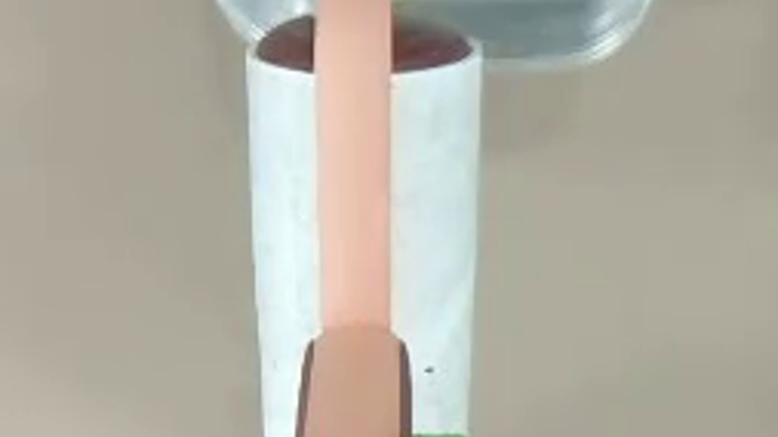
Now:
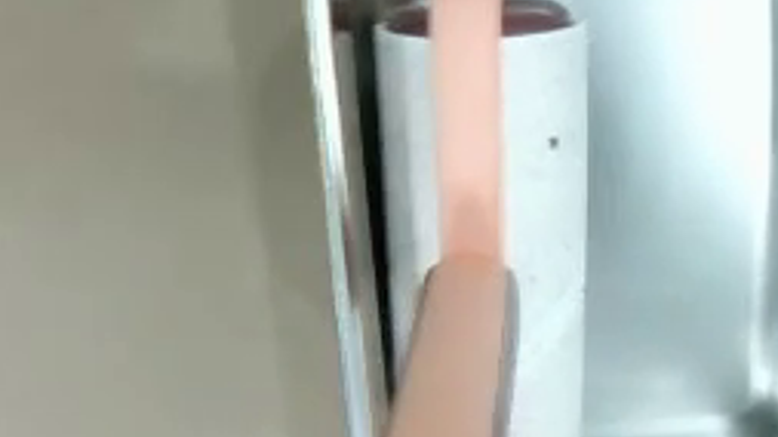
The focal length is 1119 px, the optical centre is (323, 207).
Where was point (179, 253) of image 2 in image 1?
out of view
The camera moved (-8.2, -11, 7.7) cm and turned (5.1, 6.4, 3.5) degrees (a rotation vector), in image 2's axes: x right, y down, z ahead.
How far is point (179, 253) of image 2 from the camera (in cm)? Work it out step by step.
In image 1: out of view, so can't triangulate
Estimated depth ≈ 28.8 cm
